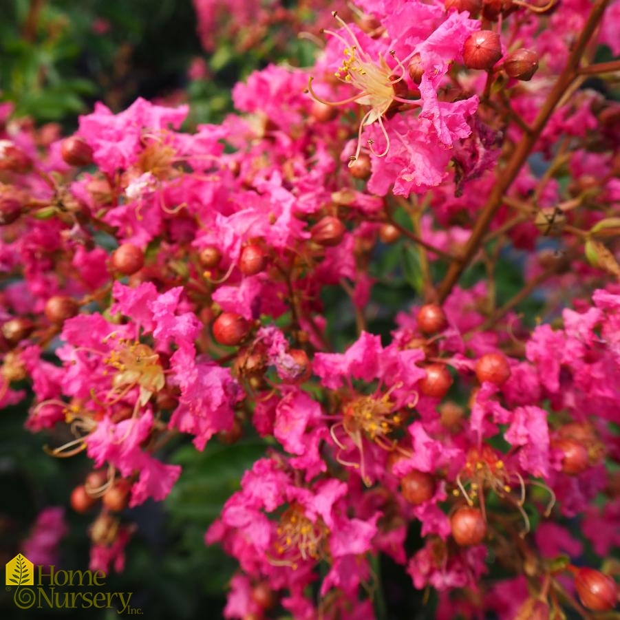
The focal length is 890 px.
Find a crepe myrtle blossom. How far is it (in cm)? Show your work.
Location: (371, 407)
Edges: (364, 480), (378, 337)
Size in pixels = √((378 − 364)² + (480 − 337)²) = 144 px
Physical size ≈ 2.7 cm
Depth = focal length × physical size / size in pixels = 890 × 2.7 / 144 = 16.7 cm
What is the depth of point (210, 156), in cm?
17.5
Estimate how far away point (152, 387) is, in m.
0.162
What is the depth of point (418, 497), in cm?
16.1
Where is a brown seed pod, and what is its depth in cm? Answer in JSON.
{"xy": [596, 590], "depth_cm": 16.9}
